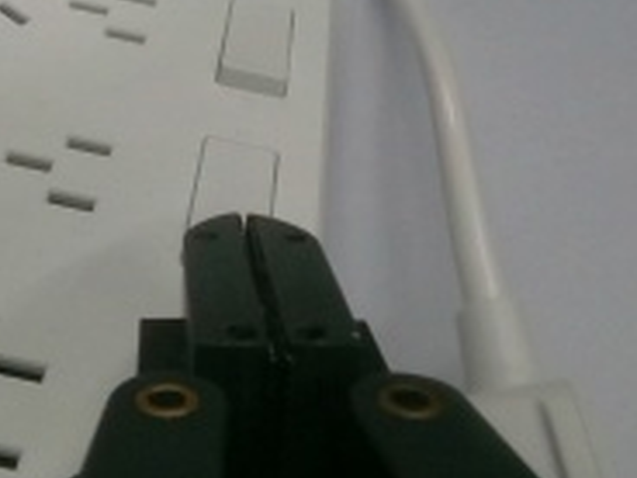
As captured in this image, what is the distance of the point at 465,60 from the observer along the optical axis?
0.700 feet

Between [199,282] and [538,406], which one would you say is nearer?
[199,282]

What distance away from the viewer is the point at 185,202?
12.6cm

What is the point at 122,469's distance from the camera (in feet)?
0.197

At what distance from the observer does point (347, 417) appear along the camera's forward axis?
0.073 meters

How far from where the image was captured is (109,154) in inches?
5.00

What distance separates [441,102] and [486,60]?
60mm

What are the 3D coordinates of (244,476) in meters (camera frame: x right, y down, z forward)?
(-0.008, 0.025, 0.078)

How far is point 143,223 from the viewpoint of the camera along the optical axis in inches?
4.74

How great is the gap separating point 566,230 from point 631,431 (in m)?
0.048

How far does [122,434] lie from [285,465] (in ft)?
0.066

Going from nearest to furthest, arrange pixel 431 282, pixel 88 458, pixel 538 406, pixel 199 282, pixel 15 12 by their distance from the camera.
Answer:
pixel 88 458 → pixel 199 282 → pixel 538 406 → pixel 15 12 → pixel 431 282

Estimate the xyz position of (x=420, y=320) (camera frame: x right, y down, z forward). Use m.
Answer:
(0.019, 0.016, 0.157)

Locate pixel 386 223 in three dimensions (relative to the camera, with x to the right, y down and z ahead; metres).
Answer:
(0.014, -0.003, 0.170)

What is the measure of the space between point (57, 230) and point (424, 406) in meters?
0.067

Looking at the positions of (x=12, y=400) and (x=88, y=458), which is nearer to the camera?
(x=88, y=458)

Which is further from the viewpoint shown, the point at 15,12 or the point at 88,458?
the point at 15,12

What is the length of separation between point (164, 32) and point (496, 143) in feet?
0.291

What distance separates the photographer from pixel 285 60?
5.99 inches

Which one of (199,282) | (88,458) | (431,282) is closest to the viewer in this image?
(88,458)

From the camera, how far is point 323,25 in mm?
166

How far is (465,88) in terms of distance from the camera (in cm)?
20.6

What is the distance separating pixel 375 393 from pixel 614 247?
126 millimetres
